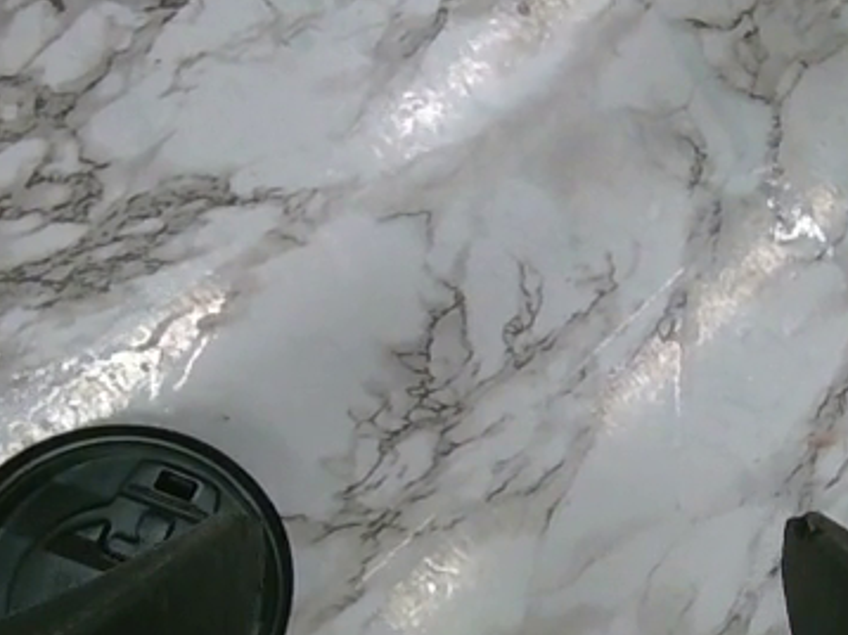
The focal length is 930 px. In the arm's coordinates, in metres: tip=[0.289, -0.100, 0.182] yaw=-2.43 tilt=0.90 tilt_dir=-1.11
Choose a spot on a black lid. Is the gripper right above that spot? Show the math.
Black lid: pixel (86, 501)
Where the gripper would land: (397, 469)
Error right in the picture: about -0.090 m
Error up in the picture: about -0.005 m
Picture right, in the arm's axes = (cos(yaw), sin(yaw)) = (cos(-2.43), sin(-2.43)) = (-0.757, -0.653)
Picture up, in the arm's axes = (-sin(yaw), cos(yaw)) = (0.653, -0.757)
Move = error right * picture right + error up * picture up = -0.090 * (-0.757, -0.653) + (-0.005) * (0.653, -0.757) = (0.065, 0.063) m
New position = tip + move = (0.289, -0.100) + (0.065, 0.063) = (0.354, -0.037) m
Length of the move = sqrt(0.065^2 + 0.063^2) = 0.091 m
Lined up (within 0.02 m)? 0.091 >= 0.02, so no
